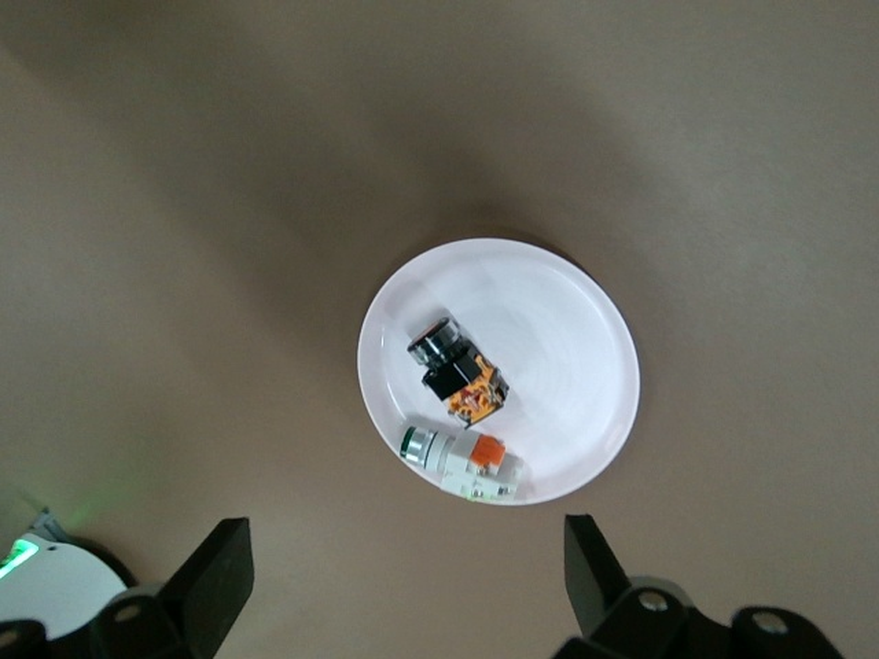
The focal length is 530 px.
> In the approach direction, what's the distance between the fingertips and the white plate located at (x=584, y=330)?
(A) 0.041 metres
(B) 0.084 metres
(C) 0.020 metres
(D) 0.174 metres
D
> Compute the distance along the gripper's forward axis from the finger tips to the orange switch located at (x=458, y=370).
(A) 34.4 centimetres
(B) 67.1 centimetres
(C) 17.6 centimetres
C
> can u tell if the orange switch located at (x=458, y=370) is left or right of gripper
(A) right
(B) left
A
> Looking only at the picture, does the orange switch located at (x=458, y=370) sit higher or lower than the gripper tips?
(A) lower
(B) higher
B
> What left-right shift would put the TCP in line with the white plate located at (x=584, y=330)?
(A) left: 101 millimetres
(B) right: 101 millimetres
B
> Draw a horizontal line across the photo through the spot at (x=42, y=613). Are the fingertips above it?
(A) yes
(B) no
A
